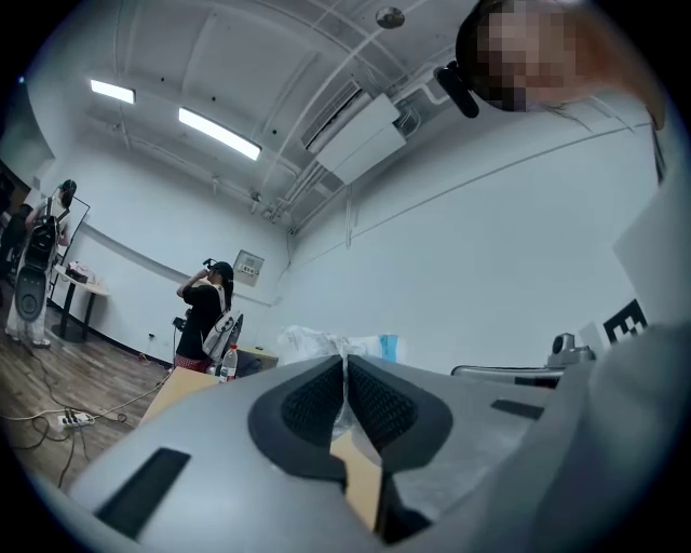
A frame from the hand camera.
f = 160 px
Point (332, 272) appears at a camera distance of 70.4 inches.
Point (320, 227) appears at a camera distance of 103.2 inches.
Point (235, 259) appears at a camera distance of 100.0 inches.
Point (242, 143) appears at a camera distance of 54.6 inches.
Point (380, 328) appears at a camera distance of 41.2 inches.
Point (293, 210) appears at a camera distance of 110.7 inches.
